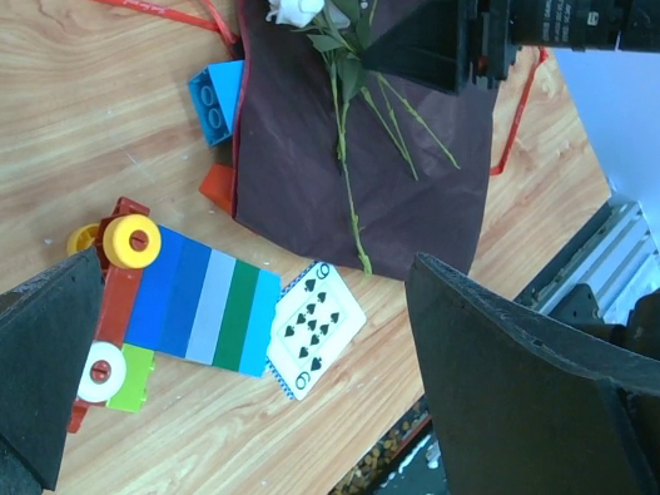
<question>If the next step is grabbing the white card seen at 321,318, which way, left or right in the camera image, should the gripper head?</question>
<answer>right</answer>
<question>From the viewpoint of someone standing in front of the camera but facing away from the lens, on which side, right or left, does the white card seen at 321,318 sit relative to the bright blue plastic toy block seen at 217,82?</question>
<answer>right</answer>
